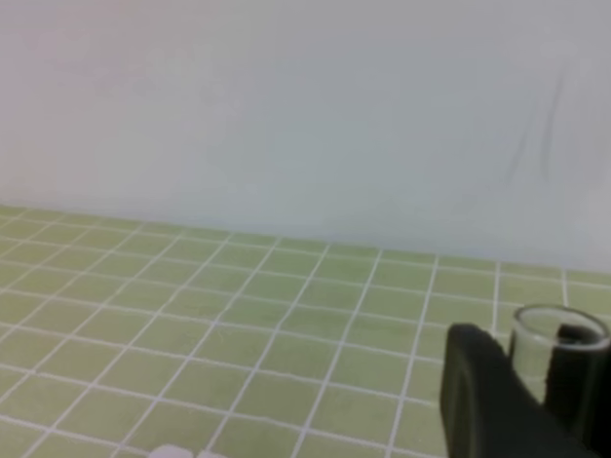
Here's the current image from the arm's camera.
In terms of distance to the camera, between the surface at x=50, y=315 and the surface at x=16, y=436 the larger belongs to the surface at x=50, y=315.
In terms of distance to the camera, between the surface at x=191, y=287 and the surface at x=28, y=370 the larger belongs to the surface at x=191, y=287.
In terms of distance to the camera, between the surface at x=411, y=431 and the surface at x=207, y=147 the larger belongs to the surface at x=207, y=147.
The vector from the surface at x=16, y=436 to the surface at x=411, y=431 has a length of 227 mm.
